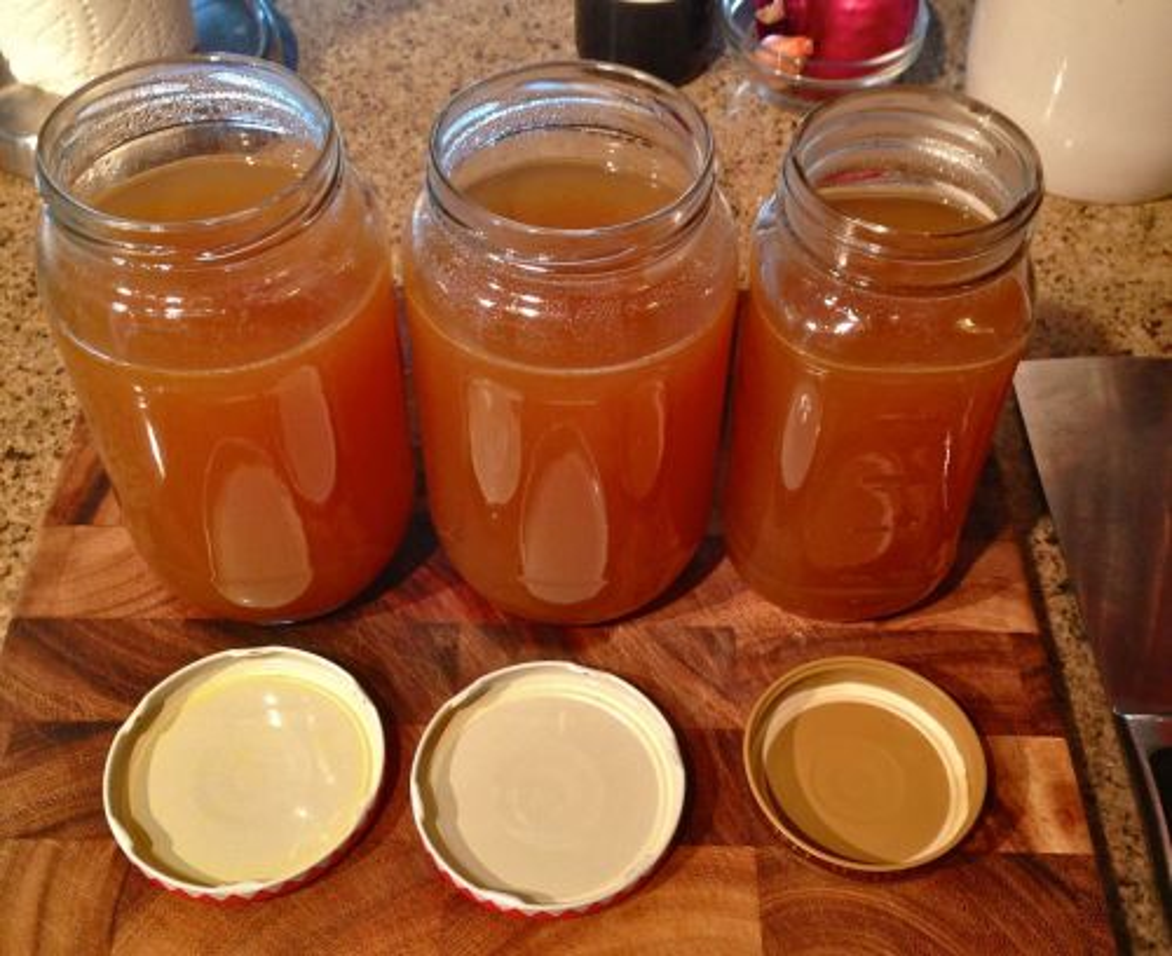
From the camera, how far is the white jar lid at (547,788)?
around 56.3 cm

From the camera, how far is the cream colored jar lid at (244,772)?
around 56.3 cm

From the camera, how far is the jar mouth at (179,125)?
around 57.1 cm

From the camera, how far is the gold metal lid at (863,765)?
around 56.9 cm

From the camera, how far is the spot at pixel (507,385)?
around 53.3 cm

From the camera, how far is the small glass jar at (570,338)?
around 52.4 cm

